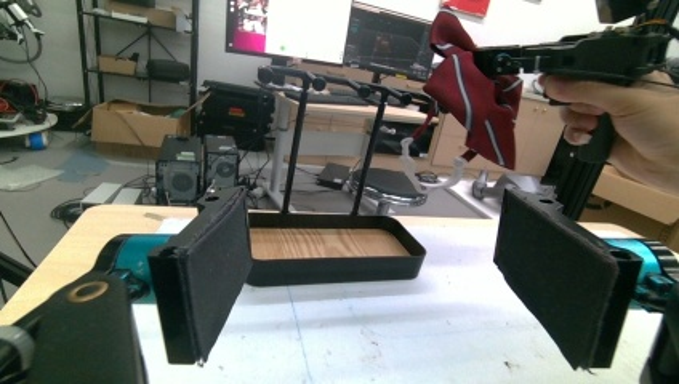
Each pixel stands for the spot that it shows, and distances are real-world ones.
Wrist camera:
The straight-line distance between the spot at (216, 28) and the spot at (204, 215) is 2979 mm.
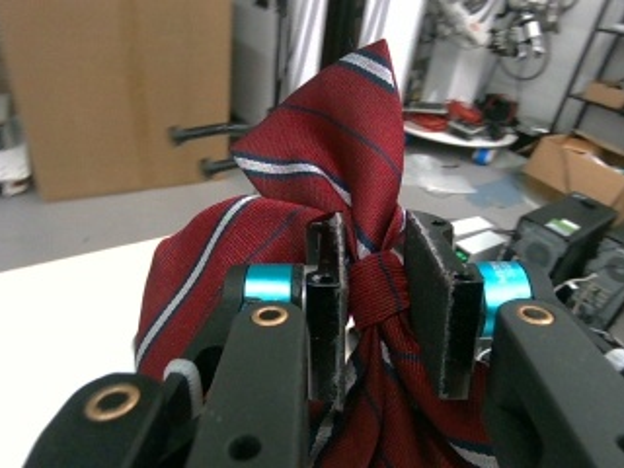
The straight-line distance between the spot at (125, 112) and the spot at (457, 383) is 1716 mm.
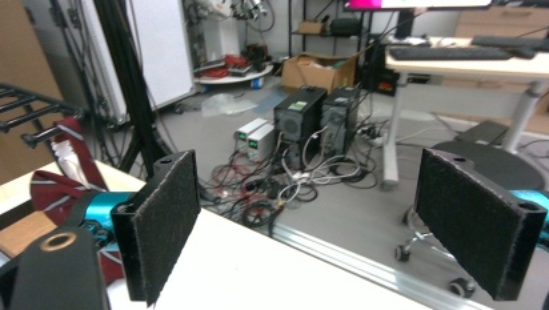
The straight-line distance between the spot at (331, 63) and the spot at (480, 119) is 1240 mm.
